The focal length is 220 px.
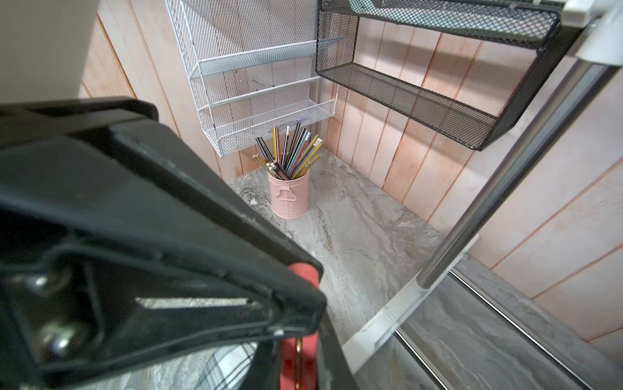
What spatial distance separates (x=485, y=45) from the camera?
1.167 feet

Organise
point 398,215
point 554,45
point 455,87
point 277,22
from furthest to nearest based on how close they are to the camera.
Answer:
point 398,215 → point 277,22 → point 455,87 → point 554,45

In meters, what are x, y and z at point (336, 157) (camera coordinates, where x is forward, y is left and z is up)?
(0.697, -0.120, 0.103)

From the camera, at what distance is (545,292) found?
15.38 inches

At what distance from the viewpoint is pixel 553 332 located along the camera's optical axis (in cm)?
35.9

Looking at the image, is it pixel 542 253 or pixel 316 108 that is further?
pixel 316 108

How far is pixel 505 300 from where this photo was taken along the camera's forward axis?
0.394 m

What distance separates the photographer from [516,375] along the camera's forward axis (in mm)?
320

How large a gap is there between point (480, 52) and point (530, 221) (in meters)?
0.284

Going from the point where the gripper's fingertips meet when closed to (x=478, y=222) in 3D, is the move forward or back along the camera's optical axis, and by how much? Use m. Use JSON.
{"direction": "forward", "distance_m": 0.153}

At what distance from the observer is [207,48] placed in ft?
1.357

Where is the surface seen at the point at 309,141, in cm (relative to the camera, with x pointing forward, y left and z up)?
(49.1, -2.4, 10.7)

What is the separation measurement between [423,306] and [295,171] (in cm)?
33.8

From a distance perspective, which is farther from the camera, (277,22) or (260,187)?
(260,187)

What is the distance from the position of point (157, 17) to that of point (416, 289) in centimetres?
64.5

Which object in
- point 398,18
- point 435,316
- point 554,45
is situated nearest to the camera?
point 554,45

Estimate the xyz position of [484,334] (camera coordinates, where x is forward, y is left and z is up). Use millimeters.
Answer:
(355, -303, -216)

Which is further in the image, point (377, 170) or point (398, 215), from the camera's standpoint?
point (377, 170)

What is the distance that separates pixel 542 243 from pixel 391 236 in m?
0.241

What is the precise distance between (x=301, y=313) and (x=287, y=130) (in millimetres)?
465

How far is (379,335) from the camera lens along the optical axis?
32.1 centimetres

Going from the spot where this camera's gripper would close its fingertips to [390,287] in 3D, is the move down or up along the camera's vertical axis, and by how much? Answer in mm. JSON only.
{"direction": "down", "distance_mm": 117}

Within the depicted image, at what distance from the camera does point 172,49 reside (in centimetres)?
44.0

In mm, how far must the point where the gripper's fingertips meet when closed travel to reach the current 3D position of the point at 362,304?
343

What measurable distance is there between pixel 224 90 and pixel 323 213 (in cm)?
34.2

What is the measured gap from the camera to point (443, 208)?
50.1 centimetres

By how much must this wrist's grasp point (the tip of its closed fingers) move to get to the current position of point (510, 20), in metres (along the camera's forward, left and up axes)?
(0.138, -0.227, 0.222)
